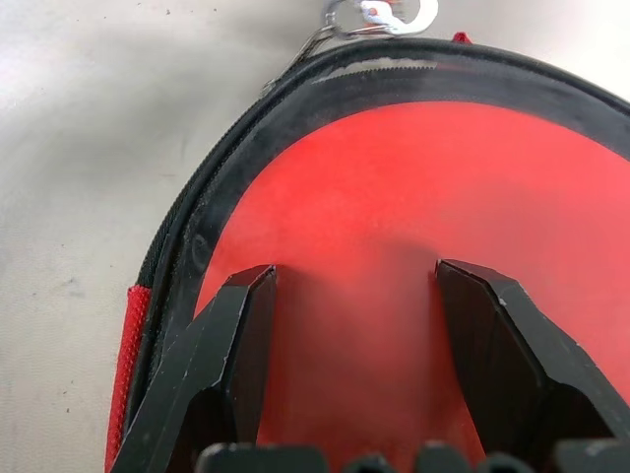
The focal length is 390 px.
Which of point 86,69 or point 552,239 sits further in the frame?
point 86,69

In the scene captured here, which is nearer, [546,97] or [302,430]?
[302,430]

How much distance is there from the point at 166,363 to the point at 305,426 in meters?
0.040

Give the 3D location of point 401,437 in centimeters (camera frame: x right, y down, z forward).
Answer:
(2.1, 4.6, 8.8)

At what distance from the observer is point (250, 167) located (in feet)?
0.368

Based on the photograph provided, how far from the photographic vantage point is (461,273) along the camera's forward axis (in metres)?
0.088

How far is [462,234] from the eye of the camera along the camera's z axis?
10.9cm

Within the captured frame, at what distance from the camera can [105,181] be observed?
12.5 centimetres

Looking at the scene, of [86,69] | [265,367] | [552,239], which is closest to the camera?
[265,367]

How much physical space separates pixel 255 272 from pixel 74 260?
0.060 m

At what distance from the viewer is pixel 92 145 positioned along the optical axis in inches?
5.19

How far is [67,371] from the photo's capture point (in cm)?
9.8

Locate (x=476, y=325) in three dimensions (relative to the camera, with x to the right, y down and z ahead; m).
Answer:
(0.034, 0.018, 0.079)

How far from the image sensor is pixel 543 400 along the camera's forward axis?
0.061 m

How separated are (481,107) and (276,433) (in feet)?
0.386

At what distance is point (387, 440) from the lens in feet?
0.288

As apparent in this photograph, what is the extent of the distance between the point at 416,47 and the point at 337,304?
0.300ft

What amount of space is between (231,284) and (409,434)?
5.3cm

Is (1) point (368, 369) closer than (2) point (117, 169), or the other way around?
(1) point (368, 369)

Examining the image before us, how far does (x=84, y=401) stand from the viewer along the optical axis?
0.095 metres

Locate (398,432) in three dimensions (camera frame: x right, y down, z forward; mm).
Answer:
(20, 45, 89)

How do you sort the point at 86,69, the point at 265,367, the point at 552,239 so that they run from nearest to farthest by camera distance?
the point at 265,367
the point at 552,239
the point at 86,69

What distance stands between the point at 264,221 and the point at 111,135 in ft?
0.226
